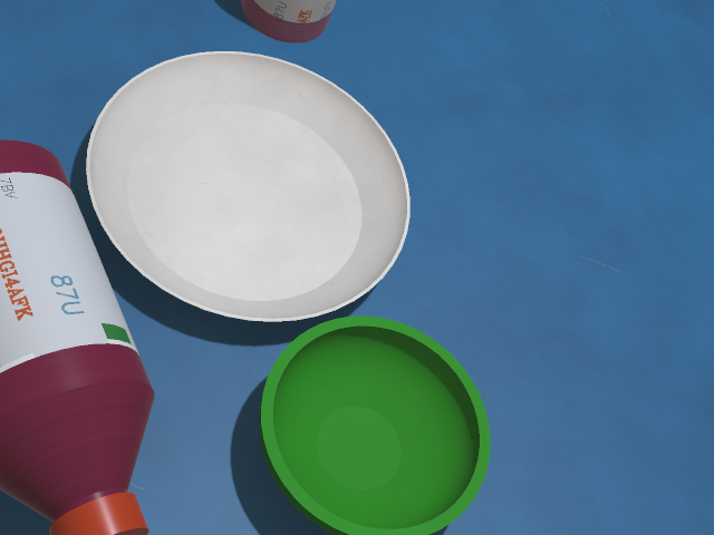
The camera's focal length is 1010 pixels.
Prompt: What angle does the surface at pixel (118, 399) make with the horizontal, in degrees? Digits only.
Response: 47

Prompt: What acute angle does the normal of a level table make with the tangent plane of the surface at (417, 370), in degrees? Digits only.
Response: 36

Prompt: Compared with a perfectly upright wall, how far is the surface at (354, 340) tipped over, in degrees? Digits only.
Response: 23

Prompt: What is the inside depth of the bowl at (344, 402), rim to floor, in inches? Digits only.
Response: 1.1

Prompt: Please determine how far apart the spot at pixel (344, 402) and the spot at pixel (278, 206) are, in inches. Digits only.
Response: 3.9

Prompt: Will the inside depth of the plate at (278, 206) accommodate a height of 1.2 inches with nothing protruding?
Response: No

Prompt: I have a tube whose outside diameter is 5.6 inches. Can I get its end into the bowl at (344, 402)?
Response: No

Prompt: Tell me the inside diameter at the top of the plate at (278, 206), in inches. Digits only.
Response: 5.6

